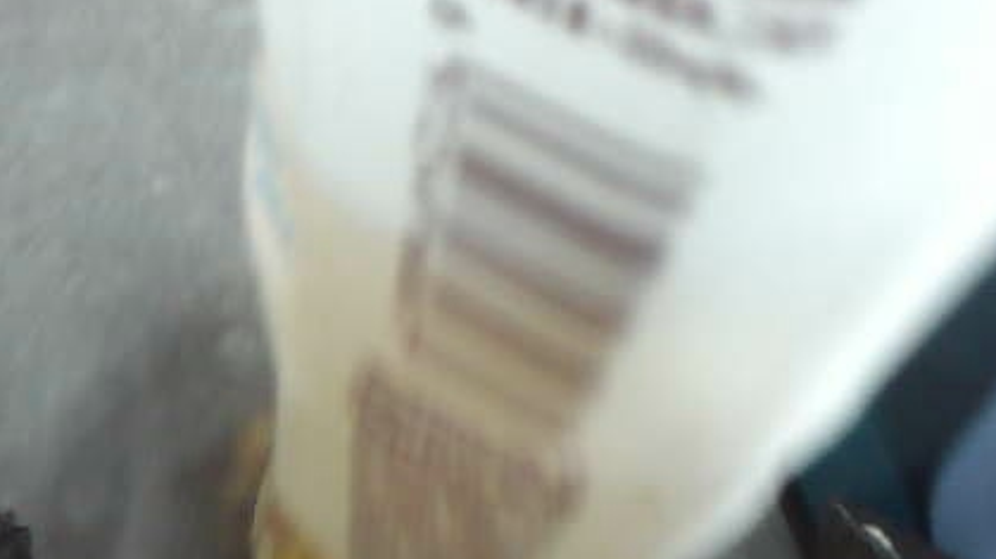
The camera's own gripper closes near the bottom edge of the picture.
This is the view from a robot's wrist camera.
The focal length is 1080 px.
[request] Find the left/right offset of the bottle at pixel <578, 181> relative to the tips of the gripper. [m] Tell me briefly.
[reply] Best guess: 0.009 m right.
[request] up or down in the cam view to aim at the bottle at pixel <578, 181>
Answer in a sentence.
[reply] It has to go up to point at the bottle at pixel <578, 181>.
